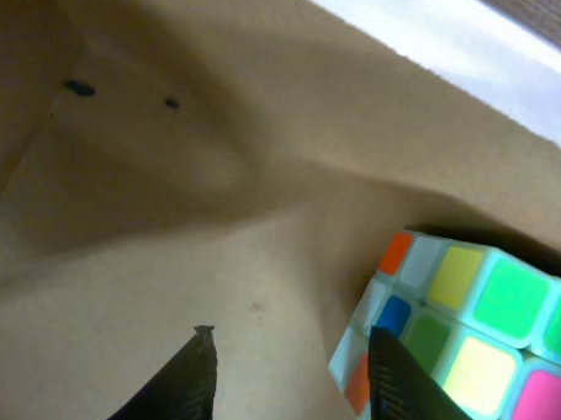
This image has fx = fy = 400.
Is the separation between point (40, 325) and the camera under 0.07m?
No.
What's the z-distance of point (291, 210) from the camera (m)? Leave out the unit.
0.143
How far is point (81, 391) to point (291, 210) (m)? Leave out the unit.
0.093
